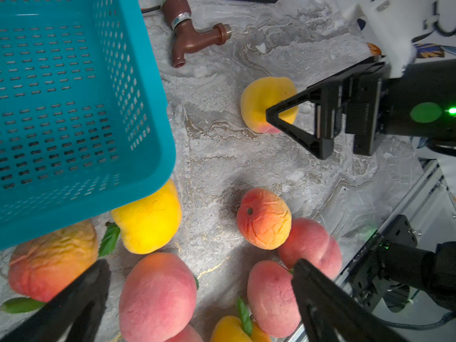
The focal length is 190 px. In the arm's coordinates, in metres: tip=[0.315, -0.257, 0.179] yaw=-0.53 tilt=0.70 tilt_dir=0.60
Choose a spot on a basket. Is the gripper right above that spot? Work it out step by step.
Basket: pixel (54, 144)
Where the gripper would land: (169, 232)
Offset right in the image ≈ -0.122 m
Offset up in the image ≈ 0.087 m
Image right, in the arm's axes = (cos(yaw), sin(yaw)) = (cos(-0.53), sin(-0.53)) = (0.863, -0.506)
Image up, in the arm's axes = (-sin(yaw), cos(yaw)) = (0.506, 0.863)
Move = offset right · image right + offset up · image up = -0.122 · (0.863, -0.506) + 0.087 · (0.506, 0.863) = (-0.061, 0.137) m
Goal = tip + move = (0.315, -0.257) + (-0.061, 0.137) = (0.254, -0.120) m
Distance to move = √((-0.061)² + 0.137²) = 0.150 m
Lined up (within 0.02 m)? 0.150 ≥ 0.02, so no
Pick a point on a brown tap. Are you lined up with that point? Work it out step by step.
Brown tap: pixel (193, 40)
Where the gripper would land: (169, 232)
Offset right in the image ≈ 0.035 m
Offset up in the image ≈ 0.233 m
Image right, in the arm's axes = (cos(yaw), sin(yaw)) = (cos(-0.53), sin(-0.53)) = (0.863, -0.506)
Image up, in the arm's axes = (-sin(yaw), cos(yaw)) = (0.506, 0.863)
Move = offset right · image right + offset up · image up = 0.035 · (0.863, -0.506) + 0.233 · (0.506, 0.863) = (0.148, 0.183) m
Goal = tip + move = (0.315, -0.257) + (0.148, 0.183) = (0.463, -0.074) m
Distance to move = √(0.148² + 0.183²) = 0.235 m
Lined up (within 0.02 m)? 0.235 ≥ 0.02, so no
